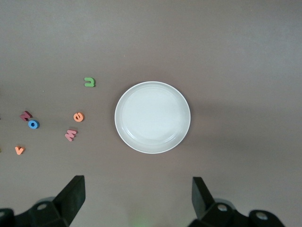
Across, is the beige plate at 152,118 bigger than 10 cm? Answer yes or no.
Yes.
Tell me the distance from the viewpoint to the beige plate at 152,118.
19.5 in.
